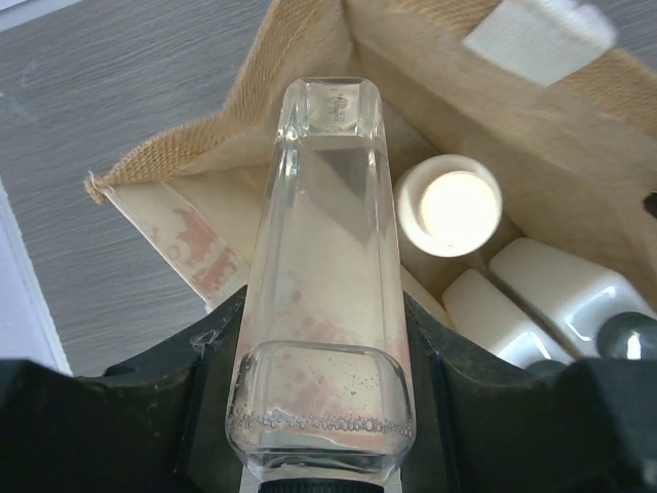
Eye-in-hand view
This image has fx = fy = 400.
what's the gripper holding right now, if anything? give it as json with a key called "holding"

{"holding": "clear bottle"}

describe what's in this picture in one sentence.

a black gripper holds a clear bottle with some liquid in it above an open tan fabric container with white items inside, on a grey wood-grain surface.

The surface at (48, 219) is it farther from camera than the surface at (222, 417)?

Yes

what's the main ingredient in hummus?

chickpeas

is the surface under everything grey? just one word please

yes

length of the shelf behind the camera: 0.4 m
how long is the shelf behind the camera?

the shelf behind the camera is 0.4 m long.

